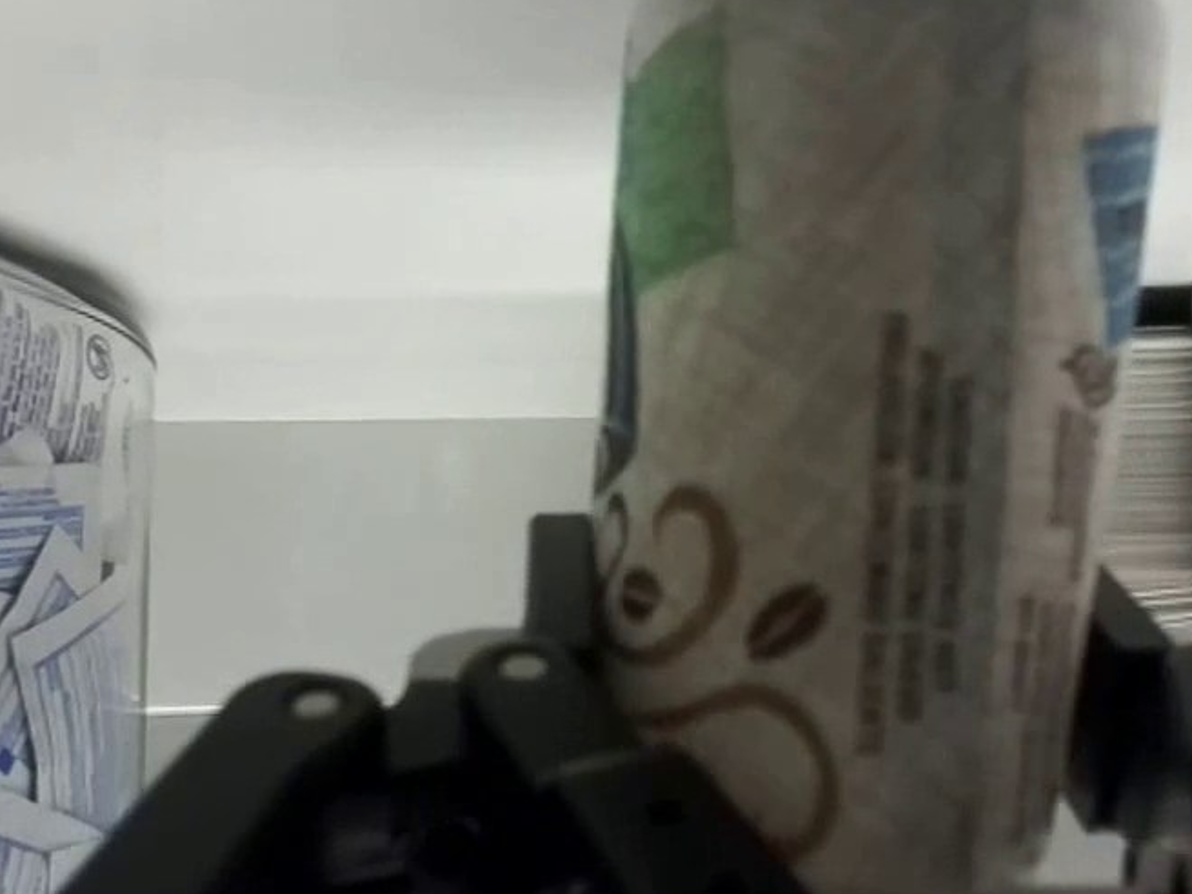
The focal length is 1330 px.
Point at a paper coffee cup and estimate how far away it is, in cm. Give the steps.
Position in the image: (887, 146)
Edge pixels: (608, 391), (1106, 429)
Apparent span = √((1106 - 608)² + (429 - 391)²) = 499 px
Actual span ≈ 4.8 cm
Depth = focal length × actual span / apparent span = 1330 × 4.8 / 499 = 12.8 cm
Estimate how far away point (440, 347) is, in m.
0.36
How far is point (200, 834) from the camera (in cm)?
9.9
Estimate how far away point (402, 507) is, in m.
0.47
